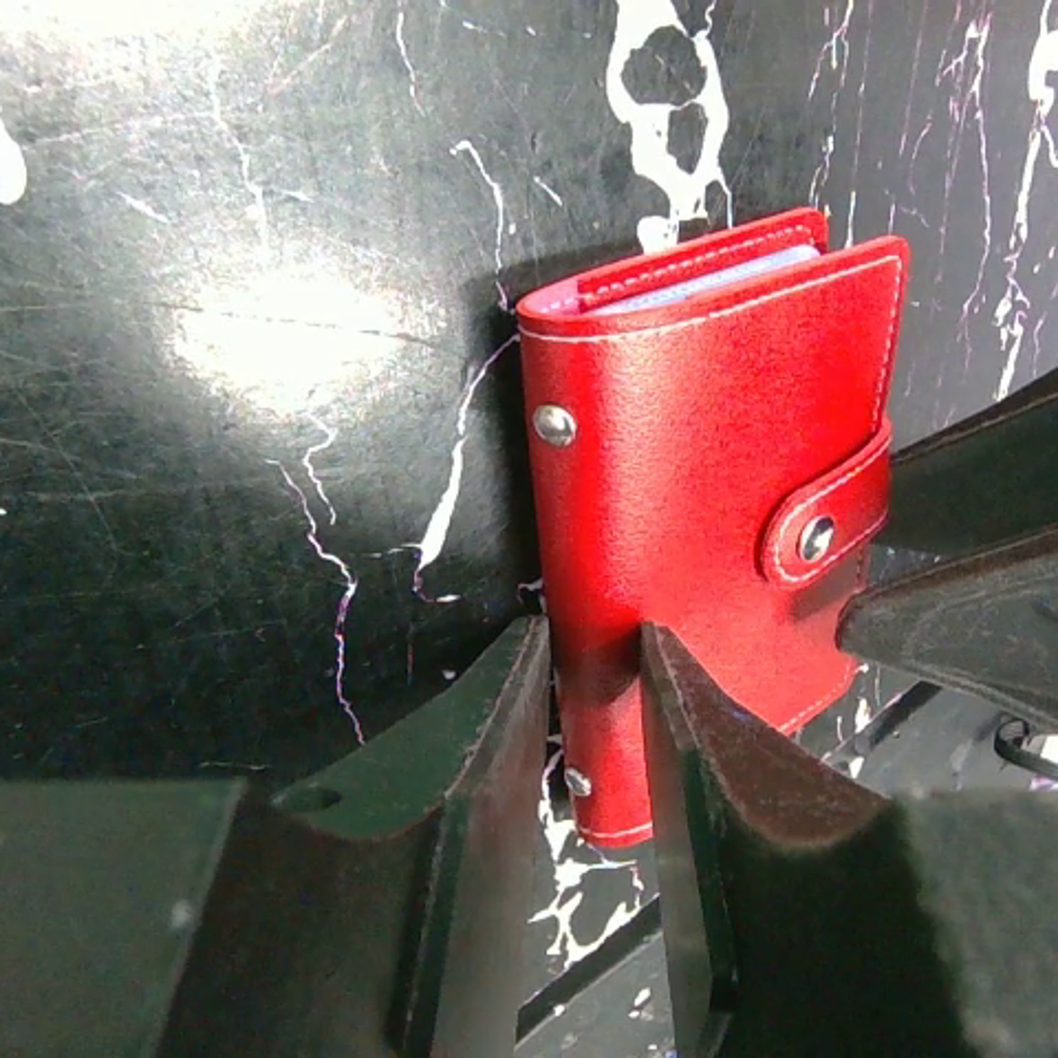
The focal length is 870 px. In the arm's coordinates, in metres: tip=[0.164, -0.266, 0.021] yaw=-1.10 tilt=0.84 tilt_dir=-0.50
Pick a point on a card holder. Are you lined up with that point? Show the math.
Card holder: pixel (695, 441)
Spot straight below the gripper: (590, 641)
Error right in the image ~ 0.012 m
Error up in the image ~ 0.035 m
Image right, in the arm's axes = (cos(yaw), sin(yaw)) = (cos(-1.10), sin(-1.10)) = (0.454, -0.891)
Image up, in the arm's axes = (-sin(yaw), cos(yaw)) = (0.891, 0.454)
Move = error right * image right + error up * image up = 0.012 * (0.454, -0.891) + 0.035 * (0.891, 0.454) = (0.037, 0.005) m
Target = tip + move = (0.164, -0.266) + (0.037, 0.005) = (0.201, -0.261) m
Distance to move = sqrt(0.037**2 + 0.005**2) = 0.037 m
Lined up (within 0.02 m)? 0.037 >= 0.02, so no
